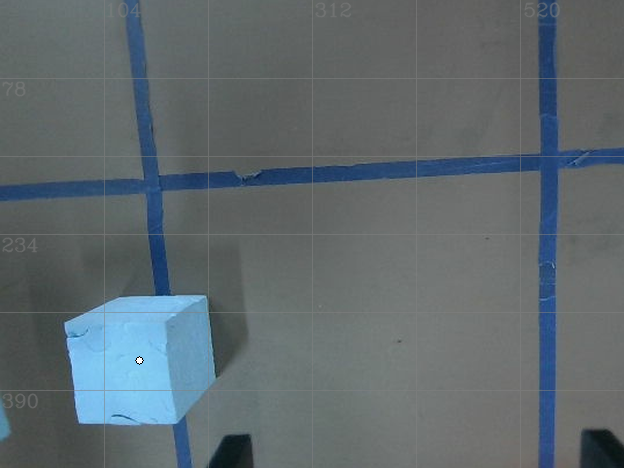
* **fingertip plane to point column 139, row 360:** 5.5 inches
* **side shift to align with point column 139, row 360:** Left by 5.6 inches
